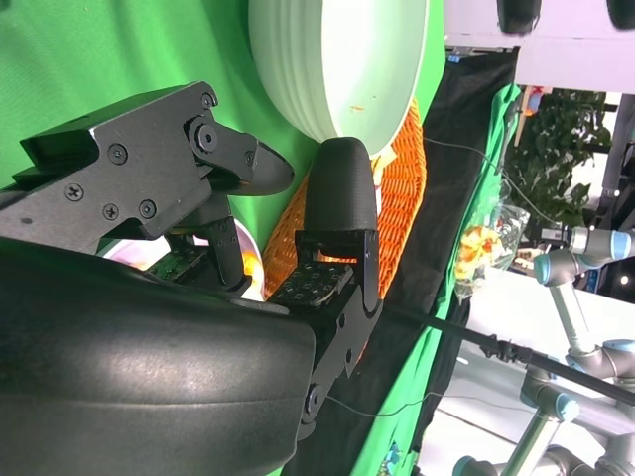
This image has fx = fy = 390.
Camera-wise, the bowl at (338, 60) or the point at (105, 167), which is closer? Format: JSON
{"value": "point at (105, 167)"}
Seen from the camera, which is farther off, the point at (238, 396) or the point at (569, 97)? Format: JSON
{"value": "point at (569, 97)"}
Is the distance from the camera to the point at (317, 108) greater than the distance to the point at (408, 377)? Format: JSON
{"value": false}
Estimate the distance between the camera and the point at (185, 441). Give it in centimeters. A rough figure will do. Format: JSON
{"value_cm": 7}
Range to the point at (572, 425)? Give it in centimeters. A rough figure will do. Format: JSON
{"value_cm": 135}
